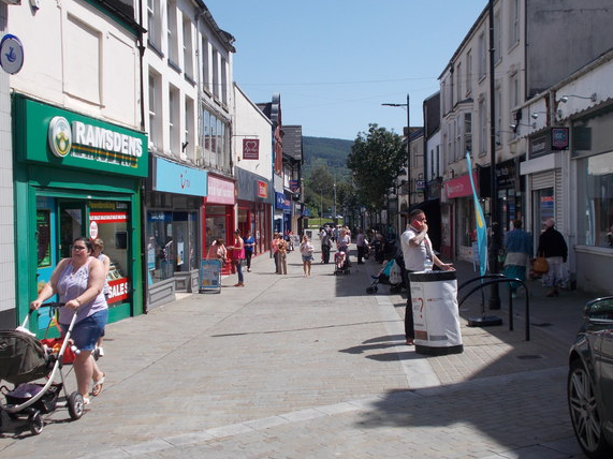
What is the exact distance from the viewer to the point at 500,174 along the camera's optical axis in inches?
915

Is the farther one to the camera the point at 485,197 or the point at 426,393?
the point at 485,197

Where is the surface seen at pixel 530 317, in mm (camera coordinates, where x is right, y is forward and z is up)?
(3981, 11739, -1572)

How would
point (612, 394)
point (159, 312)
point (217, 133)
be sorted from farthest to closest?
point (217, 133), point (159, 312), point (612, 394)

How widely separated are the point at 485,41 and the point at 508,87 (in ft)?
12.1

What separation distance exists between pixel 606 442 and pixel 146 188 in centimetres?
1176

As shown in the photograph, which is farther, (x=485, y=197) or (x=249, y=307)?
(x=485, y=197)

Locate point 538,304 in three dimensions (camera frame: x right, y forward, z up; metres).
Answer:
(4.76, 13.60, -1.53)

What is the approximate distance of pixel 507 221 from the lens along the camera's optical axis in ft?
77.2

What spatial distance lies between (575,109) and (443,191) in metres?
18.3

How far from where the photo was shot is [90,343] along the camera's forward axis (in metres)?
6.50

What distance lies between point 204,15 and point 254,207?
1562 cm

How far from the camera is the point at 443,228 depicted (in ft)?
117

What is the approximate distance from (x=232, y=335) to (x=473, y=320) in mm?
4086

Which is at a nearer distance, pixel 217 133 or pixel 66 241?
pixel 66 241

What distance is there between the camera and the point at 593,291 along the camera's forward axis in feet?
48.6

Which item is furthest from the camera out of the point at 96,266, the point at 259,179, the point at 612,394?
the point at 259,179

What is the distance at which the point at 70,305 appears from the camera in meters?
6.03

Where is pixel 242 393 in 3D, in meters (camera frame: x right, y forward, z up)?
(-0.70, 7.12, -1.77)

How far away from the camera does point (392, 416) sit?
605 centimetres

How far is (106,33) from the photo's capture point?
12.5 meters

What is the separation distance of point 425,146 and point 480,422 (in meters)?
36.1

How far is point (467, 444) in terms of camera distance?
5244mm
